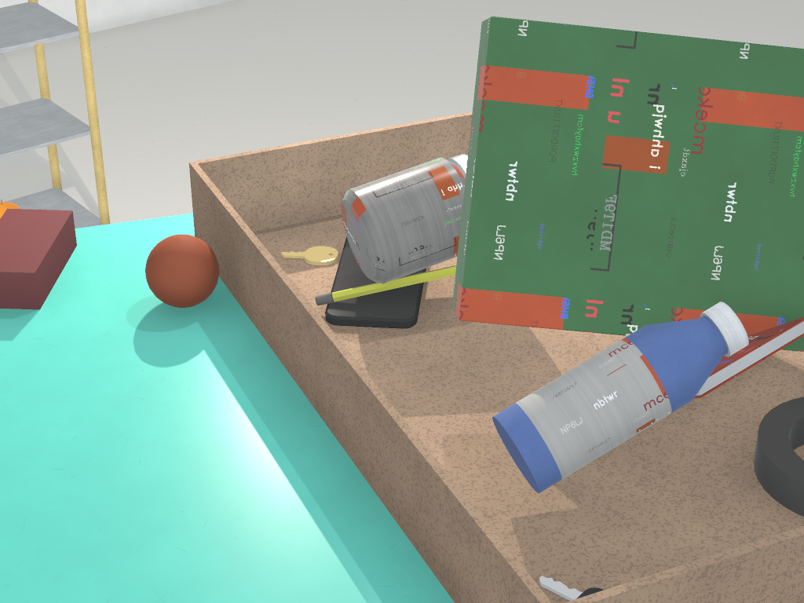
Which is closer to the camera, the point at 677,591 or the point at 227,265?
the point at 677,591

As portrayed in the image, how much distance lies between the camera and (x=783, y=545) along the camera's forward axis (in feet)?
2.55

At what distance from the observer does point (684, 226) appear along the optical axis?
3.083 feet

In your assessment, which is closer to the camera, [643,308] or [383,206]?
[643,308]

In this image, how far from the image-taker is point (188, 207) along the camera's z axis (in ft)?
9.47

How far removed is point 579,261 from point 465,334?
182 millimetres

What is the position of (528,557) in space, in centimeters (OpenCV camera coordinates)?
(7.5, 15.3, 87.6)

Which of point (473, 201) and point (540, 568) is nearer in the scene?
point (540, 568)

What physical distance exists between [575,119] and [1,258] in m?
0.48

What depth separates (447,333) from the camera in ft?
3.62

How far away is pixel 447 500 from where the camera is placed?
2.696 ft

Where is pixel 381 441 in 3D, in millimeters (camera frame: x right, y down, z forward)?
(-13, 87, 905)

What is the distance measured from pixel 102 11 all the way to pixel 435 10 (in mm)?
876

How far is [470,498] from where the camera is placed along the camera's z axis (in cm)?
92.6

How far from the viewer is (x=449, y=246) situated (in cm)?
111.2

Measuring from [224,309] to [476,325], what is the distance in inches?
7.76

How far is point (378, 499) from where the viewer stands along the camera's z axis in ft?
3.05
